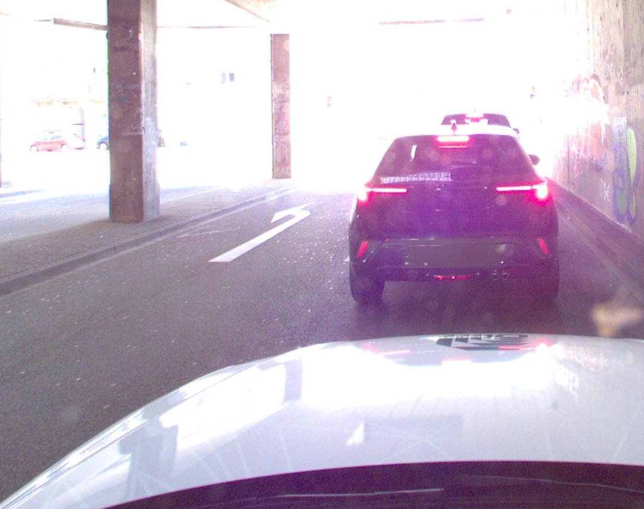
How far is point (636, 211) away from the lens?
20.4ft

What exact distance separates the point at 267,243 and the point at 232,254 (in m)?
0.70

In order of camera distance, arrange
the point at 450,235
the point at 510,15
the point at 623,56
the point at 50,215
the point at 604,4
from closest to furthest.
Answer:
1. the point at 450,235
2. the point at 623,56
3. the point at 604,4
4. the point at 50,215
5. the point at 510,15

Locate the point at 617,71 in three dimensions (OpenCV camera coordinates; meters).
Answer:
(3.97, -2.34, 6.61)

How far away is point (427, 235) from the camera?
4.28 metres

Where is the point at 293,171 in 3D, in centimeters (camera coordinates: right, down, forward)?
(-70, -229, 1637)

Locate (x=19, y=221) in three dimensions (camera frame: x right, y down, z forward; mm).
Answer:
(-4888, -716, 11369)

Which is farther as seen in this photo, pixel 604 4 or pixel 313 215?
pixel 313 215

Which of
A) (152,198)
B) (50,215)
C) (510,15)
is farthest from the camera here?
(510,15)

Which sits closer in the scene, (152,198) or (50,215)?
(152,198)

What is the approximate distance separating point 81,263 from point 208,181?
1072 centimetres

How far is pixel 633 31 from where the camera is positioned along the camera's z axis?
18.9ft

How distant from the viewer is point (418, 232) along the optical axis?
14.3 feet

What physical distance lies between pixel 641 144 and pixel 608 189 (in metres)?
1.87

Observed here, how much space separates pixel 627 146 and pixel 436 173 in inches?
147

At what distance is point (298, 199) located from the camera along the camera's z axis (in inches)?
486

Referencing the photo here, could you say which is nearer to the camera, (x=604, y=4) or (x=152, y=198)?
(x=604, y=4)

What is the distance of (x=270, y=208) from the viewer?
36.2 feet

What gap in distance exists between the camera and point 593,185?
866 centimetres

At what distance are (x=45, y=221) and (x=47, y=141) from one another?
44.3 meters

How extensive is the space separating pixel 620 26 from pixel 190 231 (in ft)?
22.3

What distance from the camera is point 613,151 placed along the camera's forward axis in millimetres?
7153

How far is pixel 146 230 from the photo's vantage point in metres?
8.98
